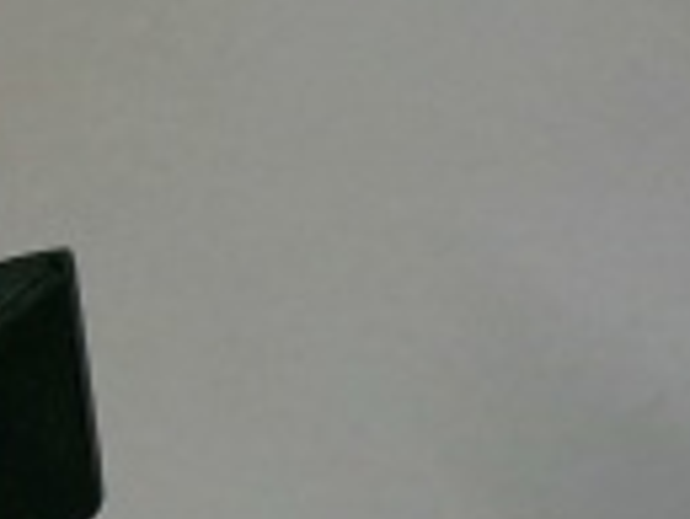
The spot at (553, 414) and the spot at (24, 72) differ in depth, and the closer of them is the spot at (553, 414).
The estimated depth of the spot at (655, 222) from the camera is 7 inches.
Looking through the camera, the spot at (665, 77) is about 7 inches away.
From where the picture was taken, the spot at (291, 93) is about 8 inches away.
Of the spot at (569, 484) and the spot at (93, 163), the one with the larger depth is the spot at (93, 163).
